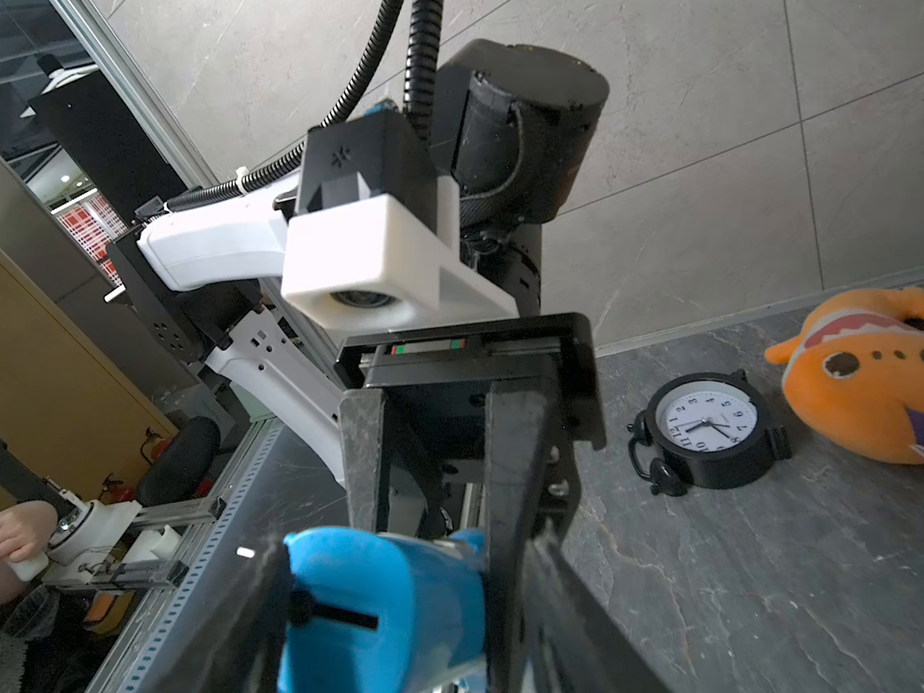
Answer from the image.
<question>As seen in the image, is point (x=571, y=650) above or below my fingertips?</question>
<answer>Point (x=571, y=650) appears below the fingertips in the image.</answer>
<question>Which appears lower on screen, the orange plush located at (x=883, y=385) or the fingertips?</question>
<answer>In the camera image, the fingertips appear lower than the orange plush located at (x=883, y=385).</answer>
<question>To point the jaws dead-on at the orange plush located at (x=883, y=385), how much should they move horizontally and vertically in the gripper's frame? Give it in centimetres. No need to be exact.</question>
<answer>To line the gripper up with the orange plush located at (x=883, y=385) in its own frame, it should move 35 cm to the right and 11 cm down.</answer>
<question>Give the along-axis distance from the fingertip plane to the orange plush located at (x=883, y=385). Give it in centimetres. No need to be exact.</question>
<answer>Along where the gripper points, the separation between its tips and the orange plush located at (x=883, y=385) is 21 cm.</answer>
